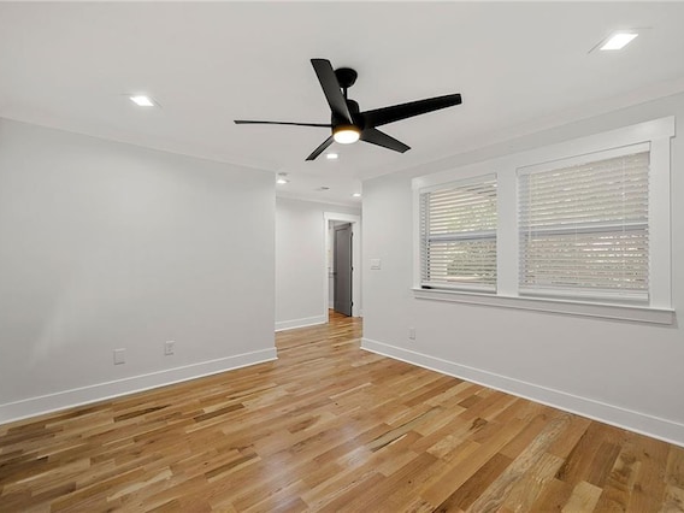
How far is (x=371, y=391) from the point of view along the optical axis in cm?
305

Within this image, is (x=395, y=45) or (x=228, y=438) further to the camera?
(x=228, y=438)

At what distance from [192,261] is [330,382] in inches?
78.0

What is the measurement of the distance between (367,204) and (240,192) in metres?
1.75

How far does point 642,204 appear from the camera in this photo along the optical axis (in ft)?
7.75

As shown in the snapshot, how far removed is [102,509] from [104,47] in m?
2.52

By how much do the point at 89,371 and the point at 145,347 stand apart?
456 mm

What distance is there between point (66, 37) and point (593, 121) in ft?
12.0

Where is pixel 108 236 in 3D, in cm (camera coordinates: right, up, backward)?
(-220, 19, -295)

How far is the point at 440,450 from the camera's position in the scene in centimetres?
213

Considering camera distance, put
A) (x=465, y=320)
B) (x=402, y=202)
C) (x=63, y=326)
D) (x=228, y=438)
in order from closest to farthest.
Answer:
(x=228, y=438) → (x=63, y=326) → (x=465, y=320) → (x=402, y=202)

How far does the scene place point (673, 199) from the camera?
7.28ft

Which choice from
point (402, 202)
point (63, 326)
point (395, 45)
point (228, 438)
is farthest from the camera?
point (402, 202)

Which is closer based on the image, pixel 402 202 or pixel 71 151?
pixel 71 151

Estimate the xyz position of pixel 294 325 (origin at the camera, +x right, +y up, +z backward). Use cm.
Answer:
(-89, -129, -588)

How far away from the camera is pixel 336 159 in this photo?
12.7 ft

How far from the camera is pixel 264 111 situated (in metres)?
2.57

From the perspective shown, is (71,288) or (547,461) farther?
(71,288)

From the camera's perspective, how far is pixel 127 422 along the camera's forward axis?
2501mm

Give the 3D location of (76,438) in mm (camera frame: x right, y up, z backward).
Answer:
(-1916, -1316, -2258)

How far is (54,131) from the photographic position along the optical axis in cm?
270

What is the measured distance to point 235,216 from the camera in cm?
377

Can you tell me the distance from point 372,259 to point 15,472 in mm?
3740
